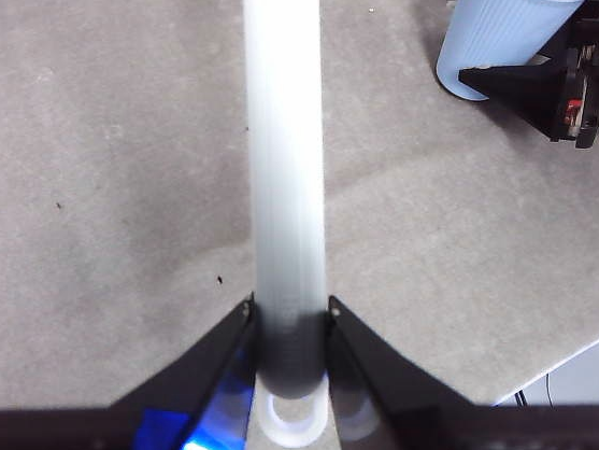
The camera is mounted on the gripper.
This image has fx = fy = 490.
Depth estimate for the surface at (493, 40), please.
34.1 cm
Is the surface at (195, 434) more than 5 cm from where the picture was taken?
yes
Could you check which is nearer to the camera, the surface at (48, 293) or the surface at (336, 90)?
the surface at (48, 293)
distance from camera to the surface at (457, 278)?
35.7 cm
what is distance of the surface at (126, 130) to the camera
36.7 cm
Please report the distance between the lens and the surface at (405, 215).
36.9 cm
